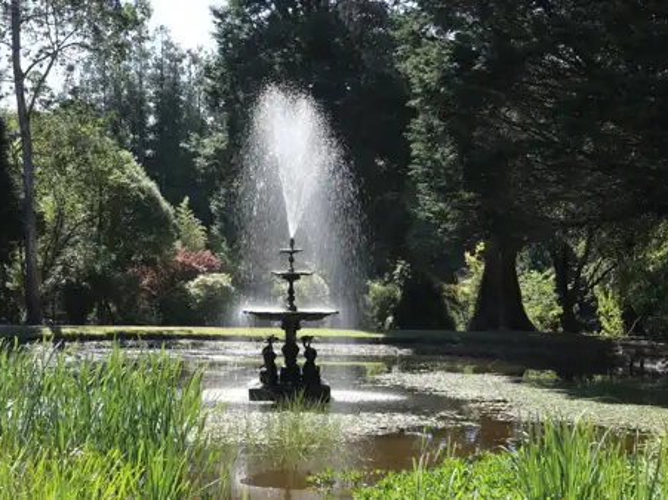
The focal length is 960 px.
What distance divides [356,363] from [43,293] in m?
15.3

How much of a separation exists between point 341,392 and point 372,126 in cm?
1938

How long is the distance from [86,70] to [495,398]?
192 ft

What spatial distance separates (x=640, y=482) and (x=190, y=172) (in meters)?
50.6

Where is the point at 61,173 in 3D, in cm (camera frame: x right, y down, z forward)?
(-865, -242, 3050)

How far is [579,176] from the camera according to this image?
19.5 metres

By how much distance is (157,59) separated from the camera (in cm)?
6753

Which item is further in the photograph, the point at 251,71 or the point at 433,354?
the point at 251,71

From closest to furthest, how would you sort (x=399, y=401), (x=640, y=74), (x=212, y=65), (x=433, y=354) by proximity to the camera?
(x=399, y=401) < (x=640, y=74) < (x=433, y=354) < (x=212, y=65)

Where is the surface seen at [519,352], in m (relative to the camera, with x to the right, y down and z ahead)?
(3.86, 2.14, 20.15)

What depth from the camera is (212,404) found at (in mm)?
10390

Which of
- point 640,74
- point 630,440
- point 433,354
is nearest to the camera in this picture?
point 630,440

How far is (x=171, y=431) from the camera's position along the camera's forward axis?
553 cm

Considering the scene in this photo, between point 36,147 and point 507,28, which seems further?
point 36,147

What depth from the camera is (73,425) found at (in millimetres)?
5411

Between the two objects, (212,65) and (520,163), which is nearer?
(520,163)

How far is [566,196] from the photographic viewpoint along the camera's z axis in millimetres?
19704

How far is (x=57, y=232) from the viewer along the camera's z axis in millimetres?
31011

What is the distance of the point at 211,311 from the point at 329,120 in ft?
24.6

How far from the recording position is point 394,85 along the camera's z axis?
31435mm

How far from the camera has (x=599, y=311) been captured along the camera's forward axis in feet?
85.5

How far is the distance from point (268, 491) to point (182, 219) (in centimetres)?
3079

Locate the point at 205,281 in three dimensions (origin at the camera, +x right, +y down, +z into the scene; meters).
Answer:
(-4.12, 1.02, 30.78)
